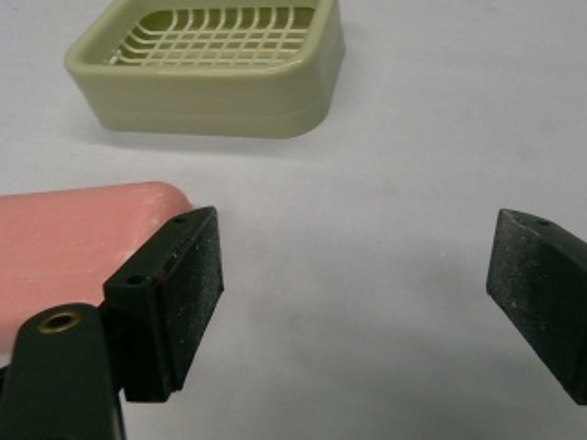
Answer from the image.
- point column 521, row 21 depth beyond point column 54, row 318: 0.136 m
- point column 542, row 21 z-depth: 0.200 m
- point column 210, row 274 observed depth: 0.096 m
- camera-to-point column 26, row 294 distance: 0.120 m
